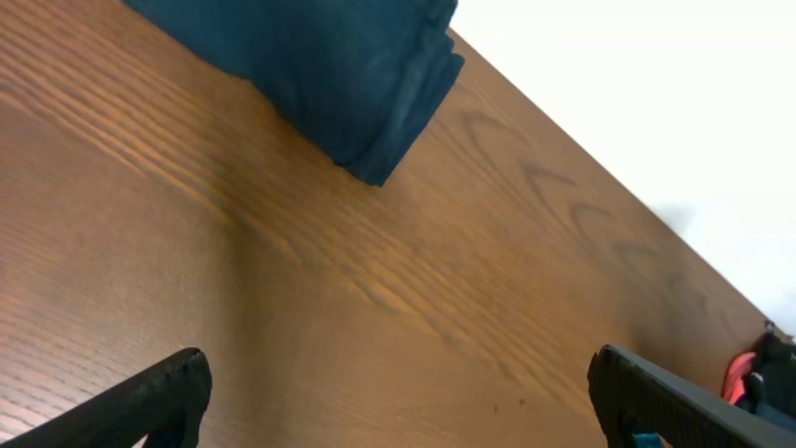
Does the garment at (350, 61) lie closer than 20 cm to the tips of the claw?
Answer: No.
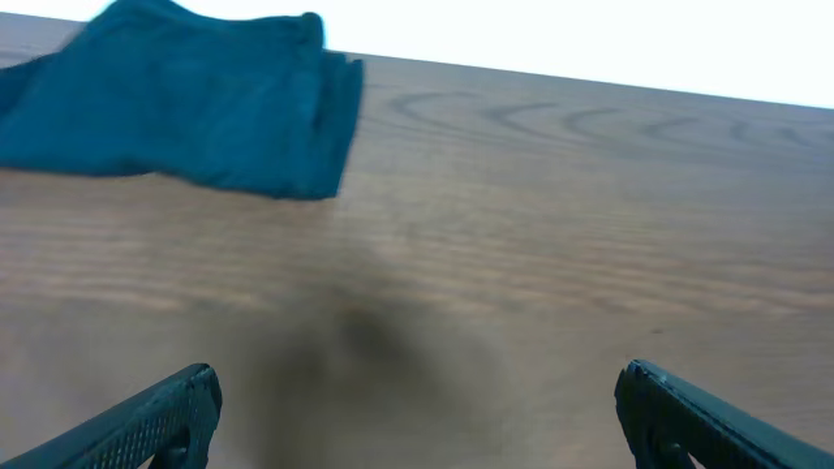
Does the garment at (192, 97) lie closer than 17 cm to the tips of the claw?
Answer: No.
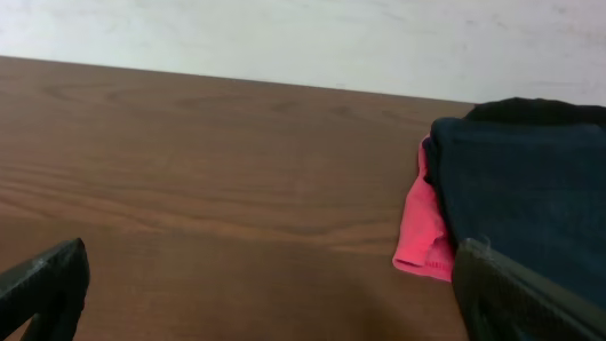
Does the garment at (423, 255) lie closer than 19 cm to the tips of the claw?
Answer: No.
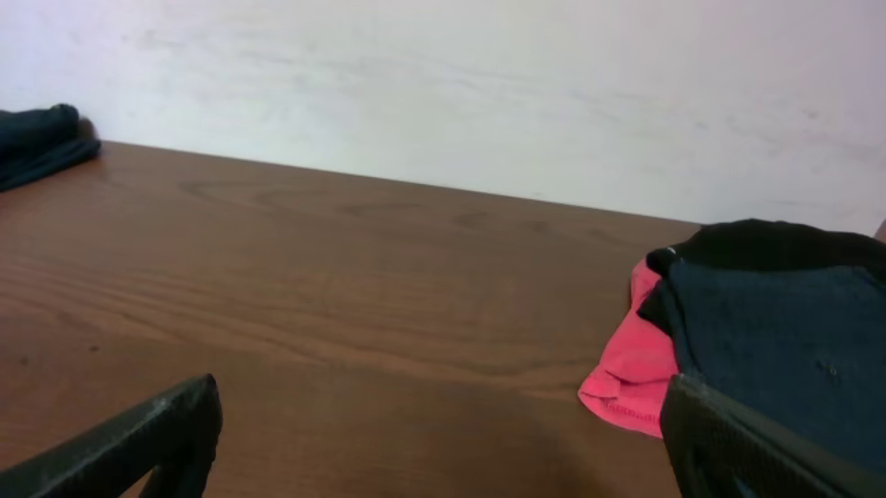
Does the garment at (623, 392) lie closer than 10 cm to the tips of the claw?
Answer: No.
